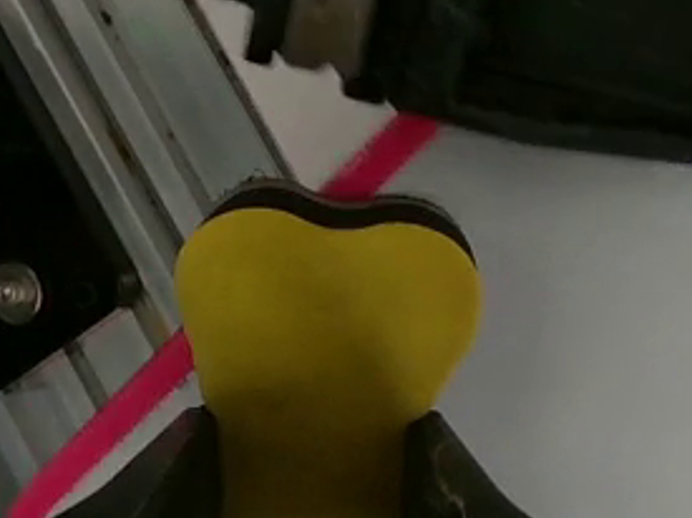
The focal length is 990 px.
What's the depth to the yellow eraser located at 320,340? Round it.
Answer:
approx. 0.13 m
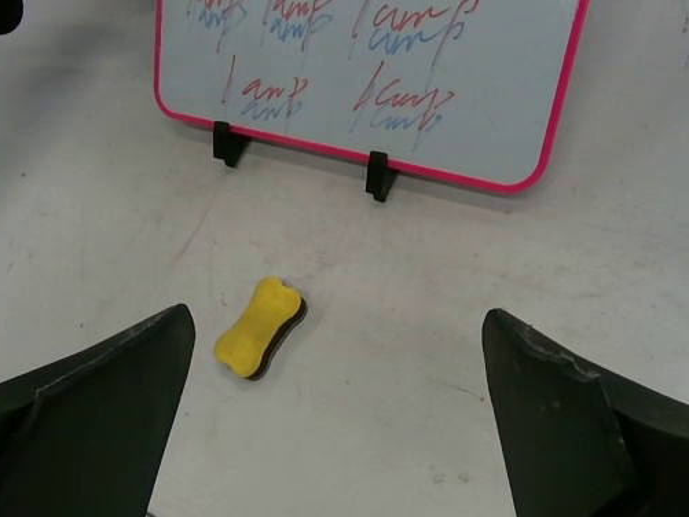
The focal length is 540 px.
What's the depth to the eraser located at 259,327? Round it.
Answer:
approx. 0.39 m
